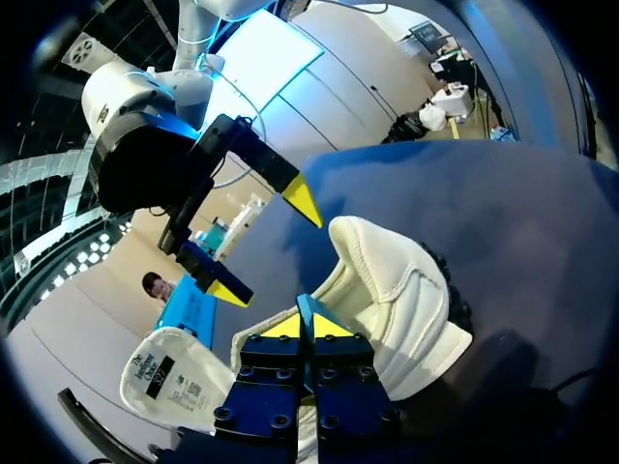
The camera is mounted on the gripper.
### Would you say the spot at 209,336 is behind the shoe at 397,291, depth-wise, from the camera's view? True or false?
True

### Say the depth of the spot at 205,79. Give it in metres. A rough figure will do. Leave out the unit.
0.21

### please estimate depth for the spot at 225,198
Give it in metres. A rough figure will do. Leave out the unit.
2.11

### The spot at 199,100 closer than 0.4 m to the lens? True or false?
True

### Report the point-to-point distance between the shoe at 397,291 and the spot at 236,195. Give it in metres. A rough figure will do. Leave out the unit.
2.17

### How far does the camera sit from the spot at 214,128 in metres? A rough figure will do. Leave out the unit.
0.12

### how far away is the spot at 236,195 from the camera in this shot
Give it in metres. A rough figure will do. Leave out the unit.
2.05

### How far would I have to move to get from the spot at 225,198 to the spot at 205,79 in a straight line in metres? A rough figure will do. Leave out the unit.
2.05

